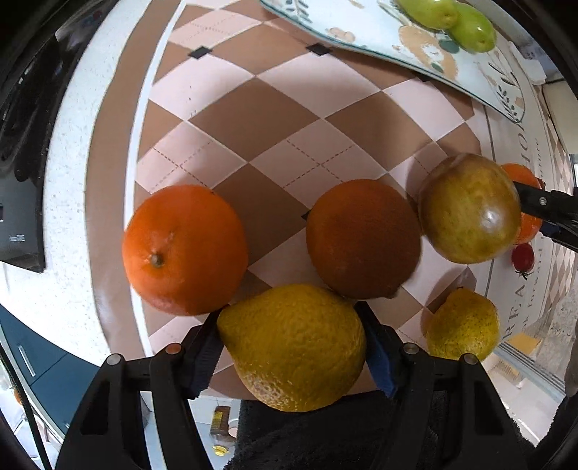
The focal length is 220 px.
[request] Need depth of the yellow citrus at (293, 345) from the camera. Give it in cm.
[reply] 7.3 centimetres
[request] The spot at pixel (238, 94) is how far from the yellow citrus at (293, 345), in cm?
[reply] 12.4 centimetres
[request] Is the spot at pixel (337, 67) farther from the camera than the spot at pixel (469, 172), or is it the other way around?
[reply] The spot at pixel (337, 67)
